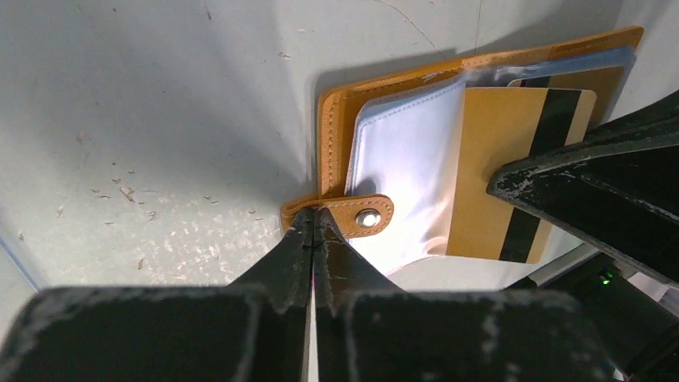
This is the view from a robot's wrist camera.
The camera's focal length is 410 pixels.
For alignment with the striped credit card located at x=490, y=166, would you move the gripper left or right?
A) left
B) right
B
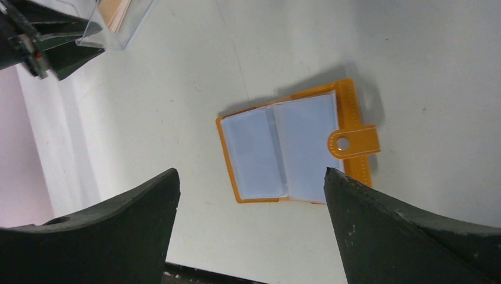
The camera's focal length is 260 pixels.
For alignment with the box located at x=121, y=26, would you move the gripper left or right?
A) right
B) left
B
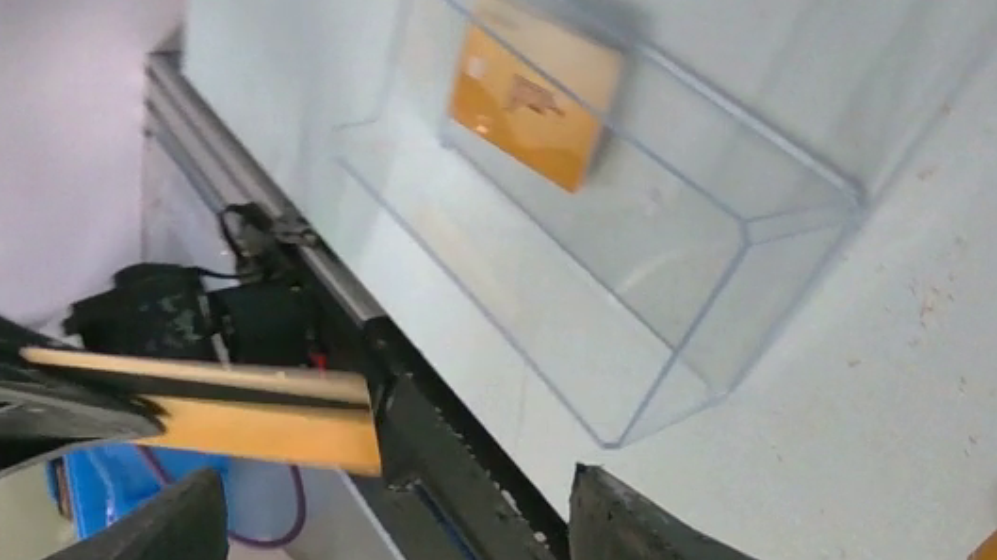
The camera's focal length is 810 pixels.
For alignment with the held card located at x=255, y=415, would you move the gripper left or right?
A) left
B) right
A
